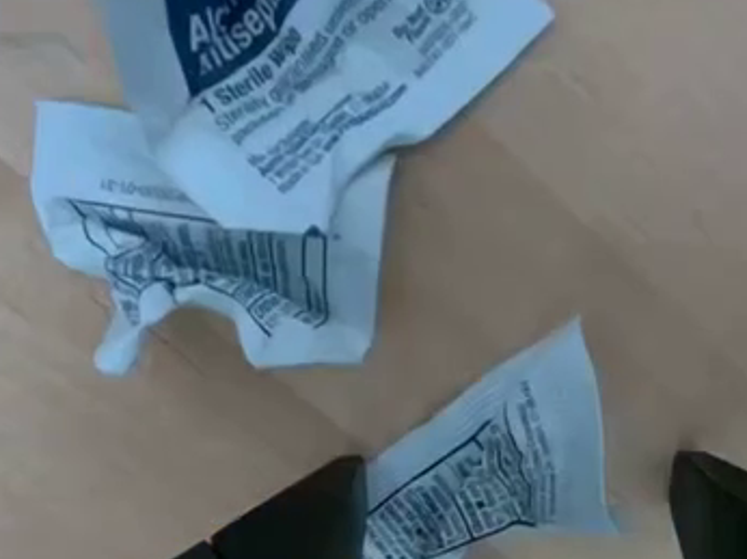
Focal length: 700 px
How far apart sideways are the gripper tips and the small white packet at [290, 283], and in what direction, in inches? left 1.3 in
